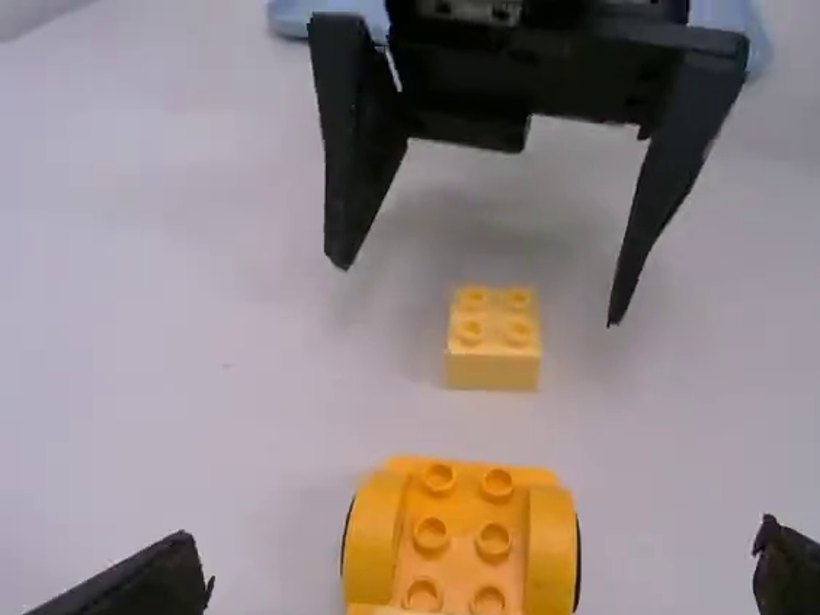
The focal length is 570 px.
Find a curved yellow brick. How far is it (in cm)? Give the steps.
Location: (372, 534)
Endpoints: (363, 603), (381, 472)
Span in the image = sqrt((381 - 363)^2 + (603 - 472)^2) = 132 px
Real span: about 3.3 cm
Depth = focal length * real span / span in the image = 570 * 3.3 / 132 = 14.2 cm
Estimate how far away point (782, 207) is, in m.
0.294
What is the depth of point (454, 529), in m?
0.147
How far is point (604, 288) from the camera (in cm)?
24.7
